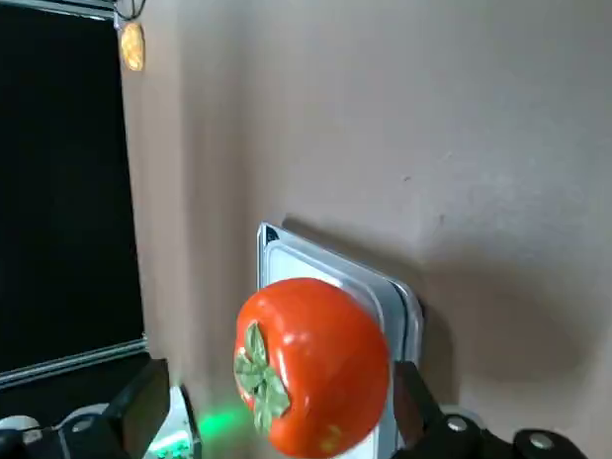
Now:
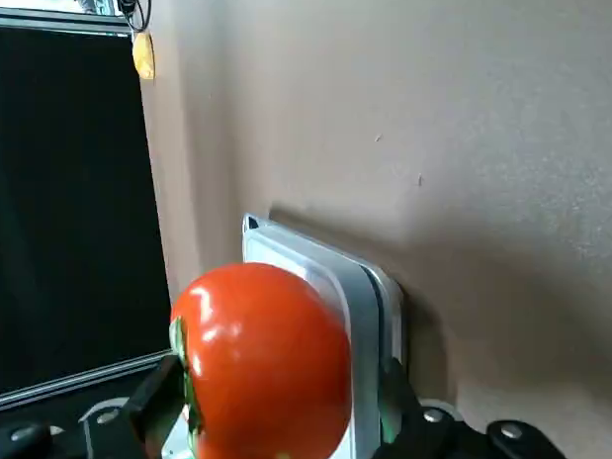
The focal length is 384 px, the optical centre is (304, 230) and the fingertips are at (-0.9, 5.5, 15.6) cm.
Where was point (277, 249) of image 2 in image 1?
[310, 263]
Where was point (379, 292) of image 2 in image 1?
[405, 305]
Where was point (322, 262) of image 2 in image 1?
[359, 279]
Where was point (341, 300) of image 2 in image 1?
[378, 311]
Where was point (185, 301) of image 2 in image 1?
[256, 309]
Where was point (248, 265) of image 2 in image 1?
[304, 280]
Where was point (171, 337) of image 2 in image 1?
[246, 339]
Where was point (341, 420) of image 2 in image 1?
[377, 411]
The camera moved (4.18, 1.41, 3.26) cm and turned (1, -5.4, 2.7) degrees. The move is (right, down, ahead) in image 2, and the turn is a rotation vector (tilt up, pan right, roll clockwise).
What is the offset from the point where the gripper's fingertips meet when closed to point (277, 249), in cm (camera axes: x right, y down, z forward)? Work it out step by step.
Same point in image 1: (310, 263)
Lens distortion: small
Without the rotation = (310, 263) rotated by (-1, 5.4, -2.7) degrees = (348, 269)
Shift in x = 348 - 277 = 71 px
Pixels from centre = 348 - 304 = 44 px
Depth = (focal length × move right - pixels from centre × move ahead) / shift = (384 × 4.18 - 44 × 3.26) / 71 = (1605.12 - 143.44) / 71 = 1461.68 / 71 = 20.6 cm
Right of the camera = (x - centre x) × depth / focal length = (277 - 304) × 20.6 / 384 = -1.4 cm
Down from the camera = (y - centre y) × depth / focal length = (249 - 230) × 20.6 / 384 = 1.0 cm
From the fingertips = (right, down, depth) - fingertips = (-1.4, 1.0, 20.6) - (-0.9, 5.5, 15.6) = (-0.5, -4.5, 5.0) cm
Is that point where the fingertips would close? no
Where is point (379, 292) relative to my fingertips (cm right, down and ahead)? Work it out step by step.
Same point in image 1: (405, 305)
Lens distortion: small
Without the rotation = (405, 305) rotated by (-1, 5.4, -2.7) degrees = (449, 309)
Shift in x = 449 - 379 = 70 px
Pixels from centre = 449 - 304 = 145 px
Depth = (focal length × move right - pixels from centre × move ahead) / shift = (384 × 4.18 - 145 × 3.26) / 70 = (1605.12 - 472.7) / 70 = 1132.42 / 70 = 16.2 cm
Right of the camera = (x - centre x) × depth / focal length = (379 - 304) × 16.2 / 384 = 3.2 cm
Down from the camera = (y - centre y) × depth / focal length = (292 - 230) × 16.2 / 384 = 2.6 cm
From the fingertips = (right, down, depth) - fingertips = (3.2, 2.6, 16.2) - (-0.9, 5.5, 15.6) = (4.1, -2.9, 0.6) cm
Is that point where the fingertips would close? no
